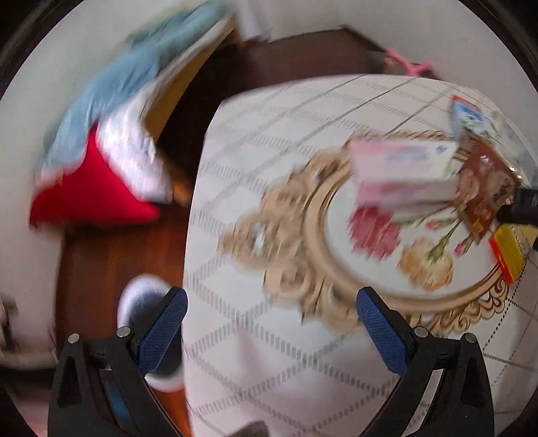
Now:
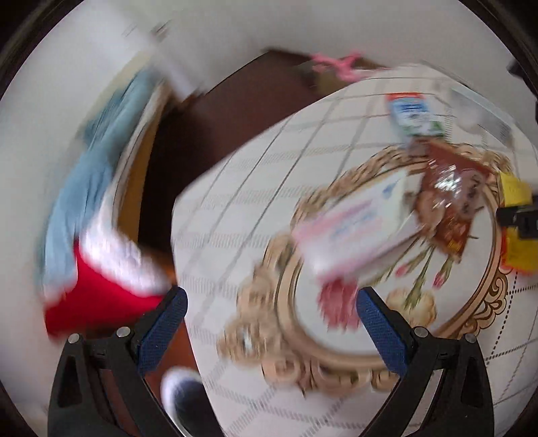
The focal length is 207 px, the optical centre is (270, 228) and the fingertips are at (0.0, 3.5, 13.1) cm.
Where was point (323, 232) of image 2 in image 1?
[382, 152]
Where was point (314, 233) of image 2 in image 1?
[374, 150]
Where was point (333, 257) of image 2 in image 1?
[384, 174]
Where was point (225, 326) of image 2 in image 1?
[239, 219]
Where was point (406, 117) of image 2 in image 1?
[465, 116]
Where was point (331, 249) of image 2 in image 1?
[383, 167]
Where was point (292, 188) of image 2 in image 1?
[350, 121]
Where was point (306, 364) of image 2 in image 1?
[318, 282]
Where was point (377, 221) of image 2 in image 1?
[427, 164]
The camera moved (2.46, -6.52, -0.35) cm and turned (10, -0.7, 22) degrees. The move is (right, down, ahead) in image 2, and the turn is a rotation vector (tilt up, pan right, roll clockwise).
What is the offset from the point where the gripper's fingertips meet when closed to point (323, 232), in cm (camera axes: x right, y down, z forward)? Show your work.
Same point in image 1: (382, 152)
Lens distortion: too large to triangulate
Estimated depth ≈ 14.5 cm
Right of the camera ≈ 3.9 cm
Down from the camera ≈ 0.3 cm
From the fingertips = (right, down, depth) - fingertips = (3.9, 0.3, 14.5) - (0.0, 3.5, 13.1) = (3.9, -3.2, 1.4) cm
Between the fingers? no
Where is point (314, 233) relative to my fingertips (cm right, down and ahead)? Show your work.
Same point in image 1: (374, 150)
Lens distortion: too large to triangulate
Estimated depth ≈ 14.8 cm
Right of the camera = (x - centre x) · depth / focal length = (314 - 270) · 14.8 / 207 = 3.1 cm
Down from the camera = (y - centre y) · depth / focal length = (233 - 228) · 14.8 / 207 = 0.4 cm
From the fingertips = (right, down, depth) - fingertips = (3.1, 0.4, 14.8) - (0.0, 3.5, 13.1) = (3.1, -3.1, 1.7) cm
Between the fingers? no
